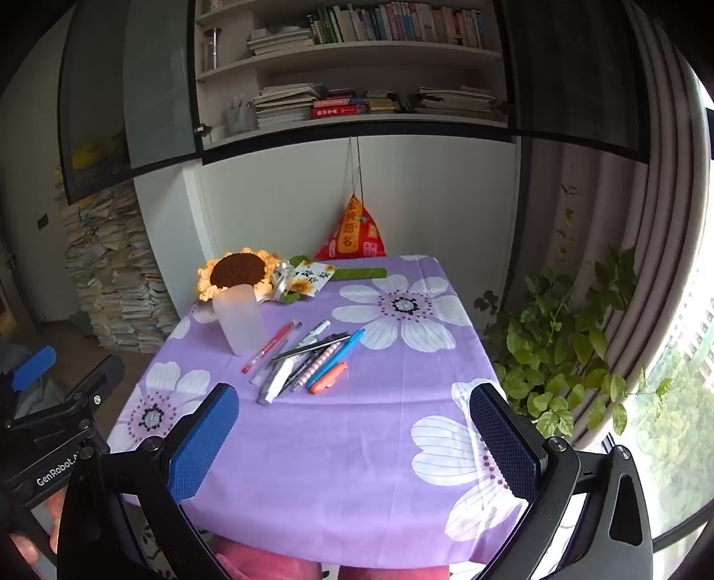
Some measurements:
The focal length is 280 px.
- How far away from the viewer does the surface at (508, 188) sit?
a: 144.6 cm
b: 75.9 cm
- b: 75.9 cm
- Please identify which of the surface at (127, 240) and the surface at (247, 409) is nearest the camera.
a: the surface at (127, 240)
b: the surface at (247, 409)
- b: the surface at (247, 409)
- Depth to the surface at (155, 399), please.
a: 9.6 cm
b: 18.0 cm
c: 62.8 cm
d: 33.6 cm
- d: 33.6 cm
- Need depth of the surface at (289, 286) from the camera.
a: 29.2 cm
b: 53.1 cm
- b: 53.1 cm
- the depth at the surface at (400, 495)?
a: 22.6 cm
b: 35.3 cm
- a: 22.6 cm
